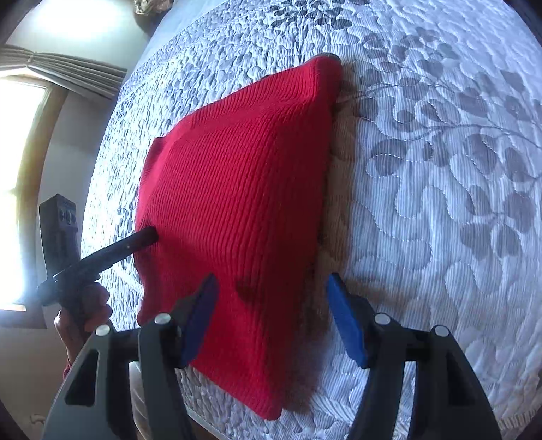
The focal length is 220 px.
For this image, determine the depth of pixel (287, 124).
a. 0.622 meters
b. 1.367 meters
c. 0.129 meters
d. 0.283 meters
c
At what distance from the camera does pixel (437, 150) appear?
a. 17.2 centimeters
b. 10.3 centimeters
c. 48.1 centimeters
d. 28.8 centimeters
b
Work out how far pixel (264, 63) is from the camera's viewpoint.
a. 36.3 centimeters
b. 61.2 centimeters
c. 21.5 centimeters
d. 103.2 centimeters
c
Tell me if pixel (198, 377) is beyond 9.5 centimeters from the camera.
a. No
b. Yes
b
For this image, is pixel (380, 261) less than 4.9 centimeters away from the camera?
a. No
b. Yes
a
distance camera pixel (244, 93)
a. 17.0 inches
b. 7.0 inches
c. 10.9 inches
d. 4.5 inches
b
